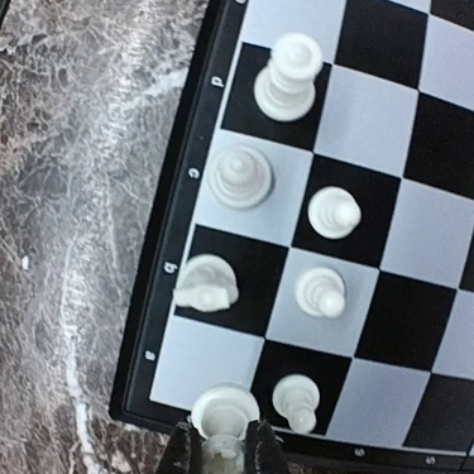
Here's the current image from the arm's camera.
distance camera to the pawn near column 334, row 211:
5.1 inches.
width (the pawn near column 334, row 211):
0.6 inches.
